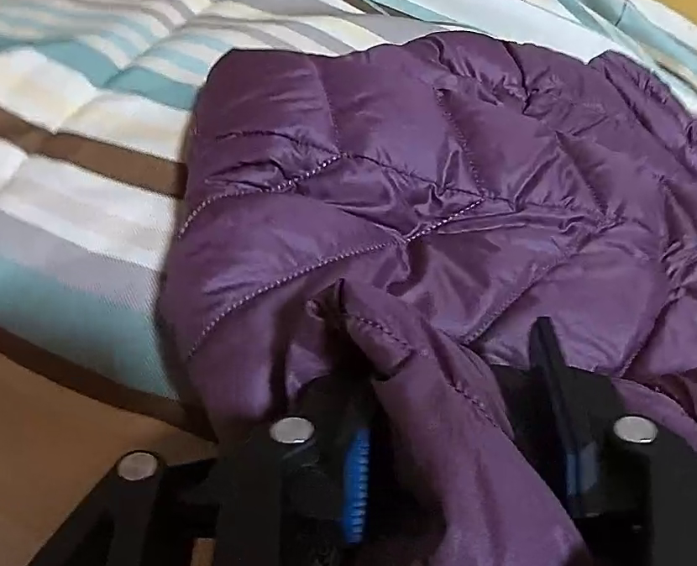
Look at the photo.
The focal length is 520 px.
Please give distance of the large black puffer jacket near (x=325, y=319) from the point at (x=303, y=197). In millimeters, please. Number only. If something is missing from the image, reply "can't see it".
can't see it
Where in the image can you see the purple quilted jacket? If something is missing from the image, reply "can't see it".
(x=463, y=191)
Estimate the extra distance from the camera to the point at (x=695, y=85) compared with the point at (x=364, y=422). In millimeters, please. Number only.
545
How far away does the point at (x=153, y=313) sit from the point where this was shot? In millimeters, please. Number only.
163
